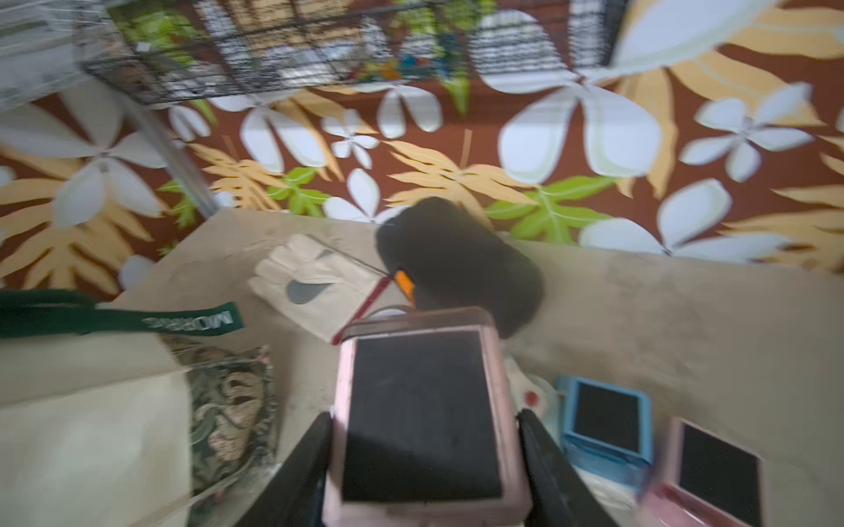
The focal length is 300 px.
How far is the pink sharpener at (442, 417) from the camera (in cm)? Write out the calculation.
True size ~ 5.4 cm
Edges: (332, 417), (515, 417)
Apparent size = 515 - 332 = 183 px
Depth = focal length * true size / apparent size = 300 * 5.4 / 183 = 8.9 cm
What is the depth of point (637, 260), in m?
0.420
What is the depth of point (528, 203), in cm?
46.0
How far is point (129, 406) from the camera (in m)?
0.244
